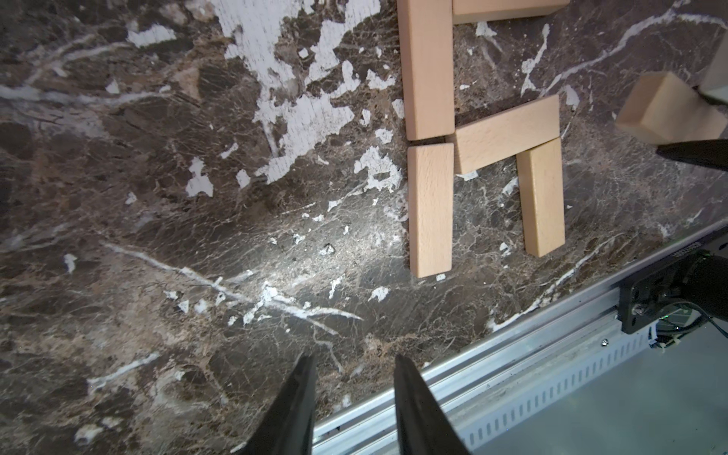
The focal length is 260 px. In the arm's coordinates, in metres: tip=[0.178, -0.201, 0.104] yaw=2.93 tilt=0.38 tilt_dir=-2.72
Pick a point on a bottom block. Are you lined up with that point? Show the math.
Bottom block: at (430, 160)
Going straight down, the gripper lands at: (316, 270)
Offset right in the image ≈ 0.077 m
Offset up in the image ≈ 0.071 m
Image right, in the arm's axes = (cos(yaw), sin(yaw)) = (cos(2.93), sin(2.93)) = (-0.978, 0.210)
Image up, in the arm's axes = (-sin(yaw), cos(yaw)) = (-0.210, -0.978)
Move = offset right × image right + offset up × image up = 0.077 × (-0.978, 0.210) + 0.071 × (-0.210, -0.978) = (-0.090, -0.053) m
Goal = tip + move = (0.178, -0.201) + (-0.090, -0.053) = (0.088, -0.254) m
Distance to move = √((-0.090)² + (-0.053)²) = 0.104 m
Lined up (within 0.02 m)? 0.104 ≥ 0.02, so no
